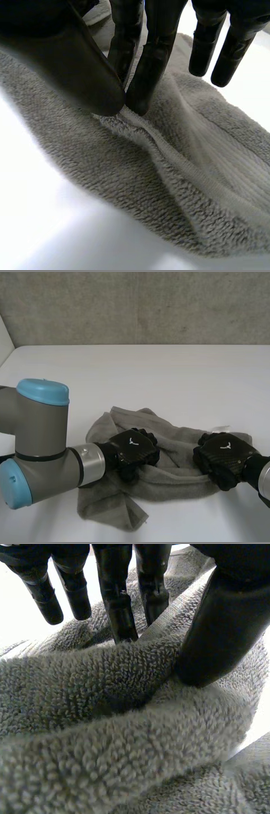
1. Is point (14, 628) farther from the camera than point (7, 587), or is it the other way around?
Point (7, 587)
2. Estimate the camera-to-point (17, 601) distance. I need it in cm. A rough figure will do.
About 58 centimetres
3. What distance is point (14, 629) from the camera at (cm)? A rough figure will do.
About 47 centimetres
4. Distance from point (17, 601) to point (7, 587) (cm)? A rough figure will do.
About 14 centimetres
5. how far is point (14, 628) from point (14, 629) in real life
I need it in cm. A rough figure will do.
About 1 centimetre
